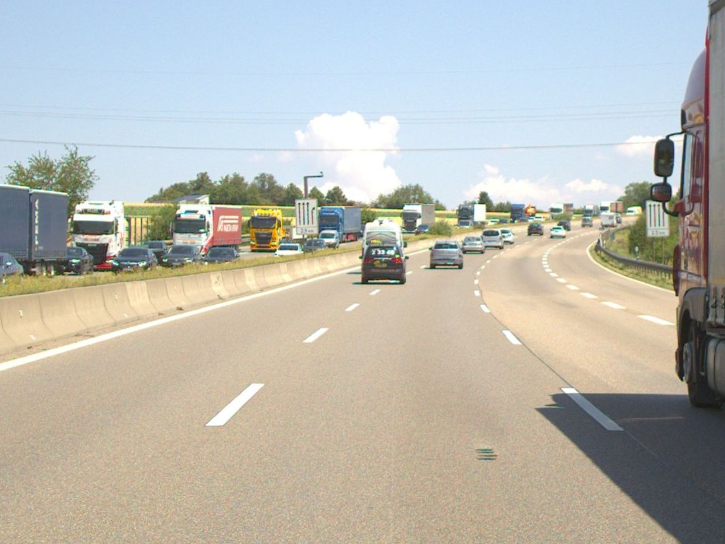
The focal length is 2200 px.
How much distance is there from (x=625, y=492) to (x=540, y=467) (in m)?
1.64

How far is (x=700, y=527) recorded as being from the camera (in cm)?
1255

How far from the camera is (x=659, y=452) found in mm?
17321

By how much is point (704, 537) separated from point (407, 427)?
7481mm

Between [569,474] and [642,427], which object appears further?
[642,427]

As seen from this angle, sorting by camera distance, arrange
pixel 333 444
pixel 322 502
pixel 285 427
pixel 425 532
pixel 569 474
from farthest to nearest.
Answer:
pixel 285 427, pixel 333 444, pixel 569 474, pixel 322 502, pixel 425 532

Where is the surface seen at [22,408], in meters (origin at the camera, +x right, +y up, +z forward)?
(-3.28, -1.30, 21.23)

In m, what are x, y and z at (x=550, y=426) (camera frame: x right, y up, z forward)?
(1.69, -1.38, 19.83)

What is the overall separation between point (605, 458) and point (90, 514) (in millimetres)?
5051

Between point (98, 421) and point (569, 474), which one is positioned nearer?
point (569, 474)

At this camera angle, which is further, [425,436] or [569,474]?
[425,436]

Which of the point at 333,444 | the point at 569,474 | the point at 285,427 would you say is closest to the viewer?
the point at 569,474

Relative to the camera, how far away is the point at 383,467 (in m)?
15.8

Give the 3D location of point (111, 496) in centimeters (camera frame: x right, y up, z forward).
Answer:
(-157, -140, 1383)

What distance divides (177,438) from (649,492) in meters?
5.11

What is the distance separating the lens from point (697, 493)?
14.3 meters

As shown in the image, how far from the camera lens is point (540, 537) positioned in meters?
12.1

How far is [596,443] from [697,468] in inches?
75.8

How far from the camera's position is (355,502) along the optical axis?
1369 cm

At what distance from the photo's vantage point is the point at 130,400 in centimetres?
2270

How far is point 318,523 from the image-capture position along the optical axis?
12.7 metres

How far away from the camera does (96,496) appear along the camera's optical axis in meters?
13.9

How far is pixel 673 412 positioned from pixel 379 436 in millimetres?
4351
